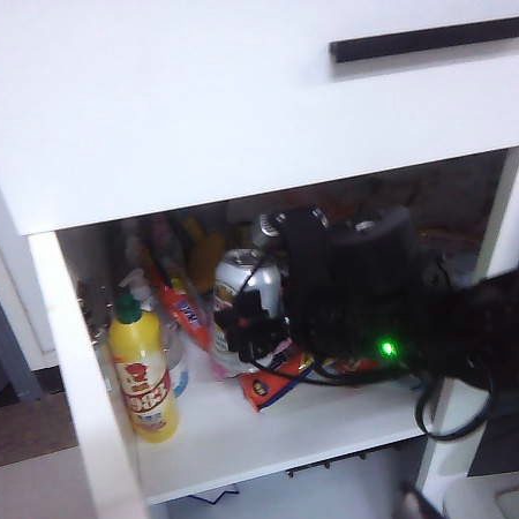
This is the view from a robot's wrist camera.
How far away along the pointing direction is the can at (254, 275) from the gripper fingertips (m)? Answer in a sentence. In the gripper's forward direction, the gap from the tips to the can at (254, 275) measures 0.334m.
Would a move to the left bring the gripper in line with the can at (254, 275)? no
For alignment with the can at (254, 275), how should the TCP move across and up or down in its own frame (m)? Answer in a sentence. The sideways and vertical offset from the gripper's axis to the can at (254, 275) is 0.023m right and 0.138m down.
